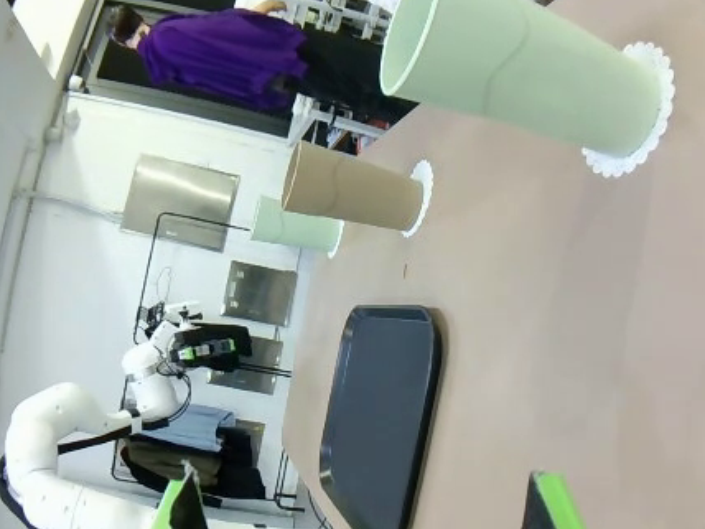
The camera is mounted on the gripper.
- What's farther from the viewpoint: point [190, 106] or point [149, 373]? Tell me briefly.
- That would be point [190, 106].
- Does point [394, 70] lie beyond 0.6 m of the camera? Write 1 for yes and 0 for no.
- 0
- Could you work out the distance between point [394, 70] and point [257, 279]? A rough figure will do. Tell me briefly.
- 4.2 m or so.
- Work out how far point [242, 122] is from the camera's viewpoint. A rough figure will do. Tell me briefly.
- Around 4.6 m.
